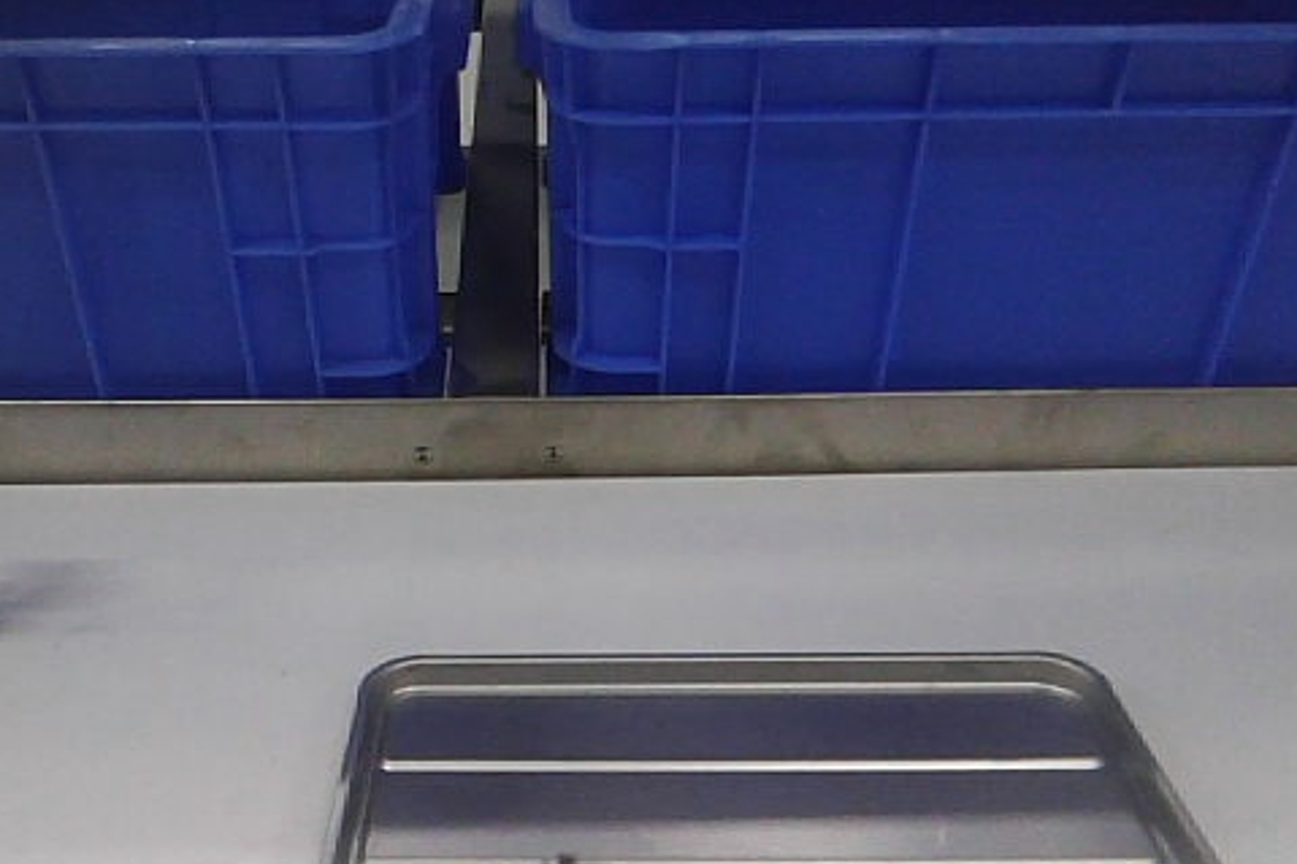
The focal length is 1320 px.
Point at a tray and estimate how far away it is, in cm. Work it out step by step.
Location: (786, 803)
Endpoints: (334, 832), (1200, 832)
Size in pixels = 1200 - 334 = 866 px
True size: about 23.3 cm
Depth = focal length * true size / size in pixels = 1320 * 23.3 / 866 = 35.5 cm
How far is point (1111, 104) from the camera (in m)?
0.468
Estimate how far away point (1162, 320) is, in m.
0.520
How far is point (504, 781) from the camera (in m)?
0.389
